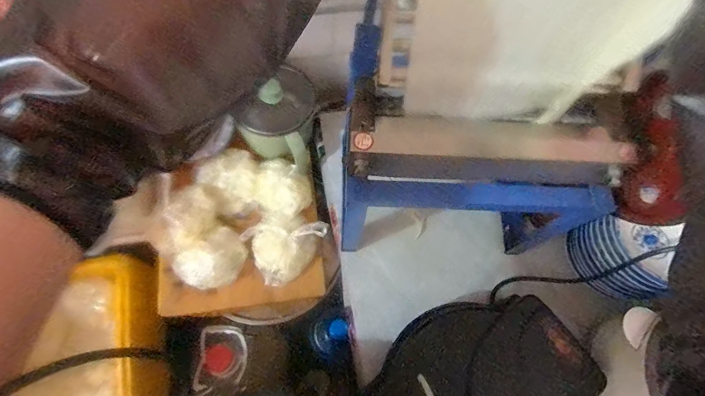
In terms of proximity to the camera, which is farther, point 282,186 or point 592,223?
point 282,186

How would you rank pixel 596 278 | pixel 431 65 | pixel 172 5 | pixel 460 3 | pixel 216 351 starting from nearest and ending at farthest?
pixel 172 5 → pixel 460 3 → pixel 431 65 → pixel 596 278 → pixel 216 351

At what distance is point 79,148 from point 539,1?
420 millimetres

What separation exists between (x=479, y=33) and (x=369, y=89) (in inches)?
5.70

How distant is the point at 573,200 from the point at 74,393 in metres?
1.00

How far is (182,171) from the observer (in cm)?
82.2

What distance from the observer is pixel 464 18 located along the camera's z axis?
408mm

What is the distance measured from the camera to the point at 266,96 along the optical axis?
73.1cm

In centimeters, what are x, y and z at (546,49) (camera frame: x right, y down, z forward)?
(21.5, -16.5, 42.8)

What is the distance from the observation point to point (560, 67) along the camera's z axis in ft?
1.44

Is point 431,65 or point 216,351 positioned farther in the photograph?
point 216,351

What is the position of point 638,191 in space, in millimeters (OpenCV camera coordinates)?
(357, -8, 486)

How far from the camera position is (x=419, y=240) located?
78.5cm

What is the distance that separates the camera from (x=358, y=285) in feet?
2.47

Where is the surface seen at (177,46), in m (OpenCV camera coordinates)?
(-0.115, -0.100, 0.250)

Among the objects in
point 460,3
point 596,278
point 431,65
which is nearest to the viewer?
point 460,3

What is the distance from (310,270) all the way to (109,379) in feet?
1.61

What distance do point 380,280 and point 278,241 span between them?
8.49 inches

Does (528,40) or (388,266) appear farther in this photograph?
(388,266)

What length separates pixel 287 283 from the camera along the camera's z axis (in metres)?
0.78

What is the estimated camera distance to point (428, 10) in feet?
1.31

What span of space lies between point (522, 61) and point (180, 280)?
2.292 ft

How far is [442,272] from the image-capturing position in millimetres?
773
